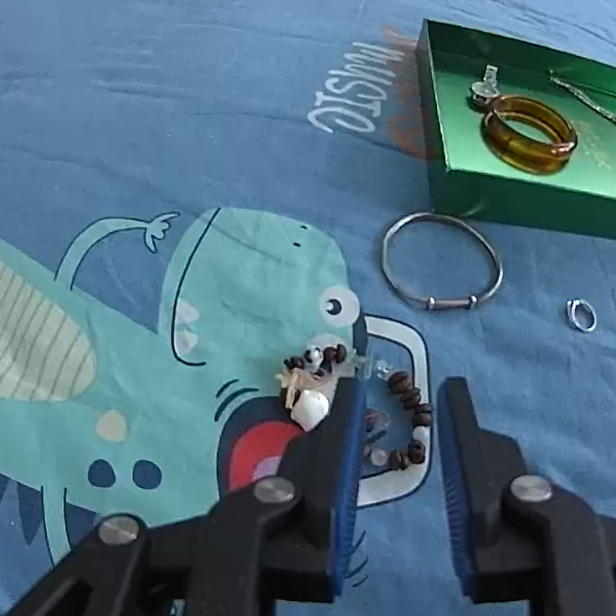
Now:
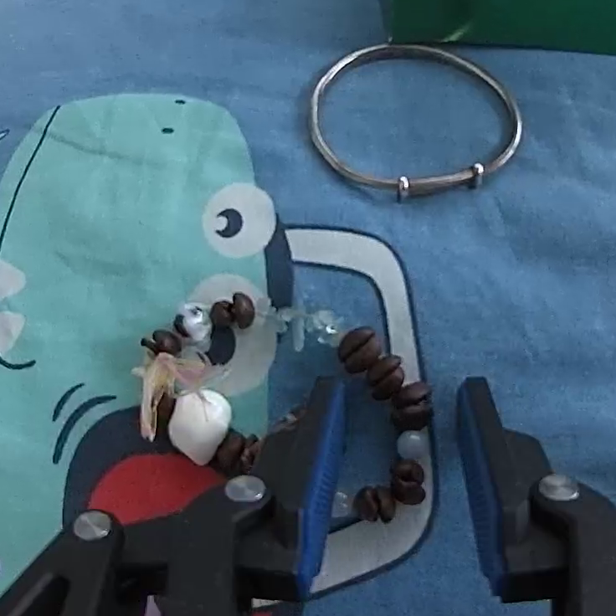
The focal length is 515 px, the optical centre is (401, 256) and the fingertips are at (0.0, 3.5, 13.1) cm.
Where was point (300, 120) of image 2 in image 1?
[376, 255]
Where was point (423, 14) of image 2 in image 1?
[454, 197]
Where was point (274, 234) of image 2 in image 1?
[359, 317]
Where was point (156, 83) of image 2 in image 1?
[287, 210]
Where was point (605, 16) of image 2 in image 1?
[570, 209]
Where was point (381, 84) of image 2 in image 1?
[423, 239]
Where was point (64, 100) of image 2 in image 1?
[223, 204]
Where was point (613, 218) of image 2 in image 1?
[546, 336]
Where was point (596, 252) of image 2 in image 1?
[532, 353]
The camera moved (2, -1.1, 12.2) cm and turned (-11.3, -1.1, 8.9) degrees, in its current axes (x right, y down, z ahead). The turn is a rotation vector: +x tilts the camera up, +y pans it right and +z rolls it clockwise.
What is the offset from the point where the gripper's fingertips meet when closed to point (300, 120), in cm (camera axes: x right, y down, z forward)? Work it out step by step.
Same point in image 1: (376, 255)
Lens distortion: small
Corrected for the turn = (376, 255) rotated by (11.3, 1.1, -8.9) degrees = (378, 156)
Disparity in x = 378 - 300 = 78 px
Pixels from centre = 378 - 401 = -23 px
Depth = (focal length * move right - pixels from centre * move ahead) / disparity = (515 * 2 - (-23) * 12.2) / 78 = (1030 - (-280.6)) / 78 = 1310.6 / 78 = 16.8 cm
Right of the camera ~ -3.4 cm
Down from the camera ~ -4.6 cm
Offset = (right, down, depth) - fingertips = (-3.4, -4.6, 16.8) - (0.0, 3.5, 13.1) = (-3.4, -8.1, 3.7) cm
Would the fingertips close on that exact spot? no
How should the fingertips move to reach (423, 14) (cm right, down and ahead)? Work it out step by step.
Same point in image 1: (454, 197)
Lens distortion: too large to triangulate
Depth by eye ~ 16.9 cm
Right of the camera ~ 0.8 cm
Down from the camera ~ -8.6 cm
Offset = (right, down, depth) - fingertips = (0.8, -8.6, 16.9) - (0.0, 3.5, 13.1) = (0.8, -12.1, 3.8) cm
Would the fingertips close on that exact spot? no
